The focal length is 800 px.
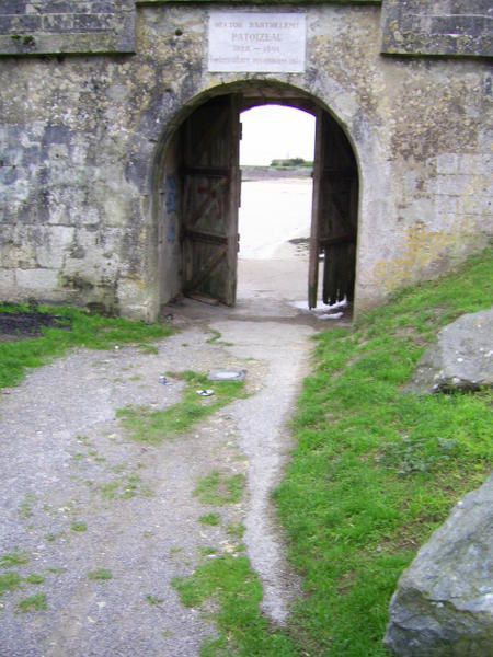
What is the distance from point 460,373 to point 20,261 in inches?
244

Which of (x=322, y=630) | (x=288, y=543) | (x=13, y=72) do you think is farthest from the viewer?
(x=13, y=72)

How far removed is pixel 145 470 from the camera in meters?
5.88

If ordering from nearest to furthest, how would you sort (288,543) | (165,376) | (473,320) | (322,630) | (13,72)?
(322,630) → (288,543) → (473,320) → (165,376) → (13,72)

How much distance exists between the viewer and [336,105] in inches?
359

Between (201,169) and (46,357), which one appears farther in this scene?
(201,169)

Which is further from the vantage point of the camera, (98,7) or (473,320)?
(98,7)

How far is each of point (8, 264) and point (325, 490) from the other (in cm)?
640

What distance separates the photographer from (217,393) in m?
7.55

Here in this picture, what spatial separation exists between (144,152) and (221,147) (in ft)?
6.29

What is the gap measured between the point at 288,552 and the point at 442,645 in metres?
1.46

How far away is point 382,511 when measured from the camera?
466 centimetres

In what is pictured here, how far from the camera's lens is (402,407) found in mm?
6008

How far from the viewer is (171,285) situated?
1144cm

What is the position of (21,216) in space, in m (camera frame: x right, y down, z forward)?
(-2.83, -1.41, 10.03)

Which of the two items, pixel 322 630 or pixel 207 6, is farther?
pixel 207 6

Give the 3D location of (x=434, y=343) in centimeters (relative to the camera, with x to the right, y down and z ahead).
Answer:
(159, 13, 676)

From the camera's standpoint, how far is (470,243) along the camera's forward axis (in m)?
9.24

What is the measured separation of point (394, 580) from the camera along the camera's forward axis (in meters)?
4.08

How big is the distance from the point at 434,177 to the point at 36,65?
16.2 feet

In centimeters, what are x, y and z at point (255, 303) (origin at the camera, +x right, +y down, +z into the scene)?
(14, -37, 1191)

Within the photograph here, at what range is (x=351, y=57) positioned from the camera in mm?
9008

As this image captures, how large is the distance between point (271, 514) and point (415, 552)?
114cm
